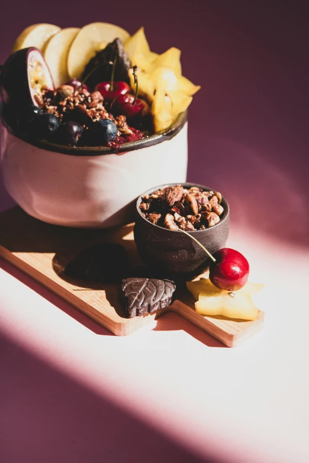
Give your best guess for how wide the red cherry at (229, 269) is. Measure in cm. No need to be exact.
3cm
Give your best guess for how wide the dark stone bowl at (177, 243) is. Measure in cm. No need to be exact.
6cm
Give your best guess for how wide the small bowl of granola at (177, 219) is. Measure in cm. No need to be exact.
6cm
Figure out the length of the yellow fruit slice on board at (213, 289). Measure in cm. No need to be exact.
5cm
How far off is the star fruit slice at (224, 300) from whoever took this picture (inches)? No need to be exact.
22in
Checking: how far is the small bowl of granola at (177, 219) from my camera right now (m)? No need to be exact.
0.58m
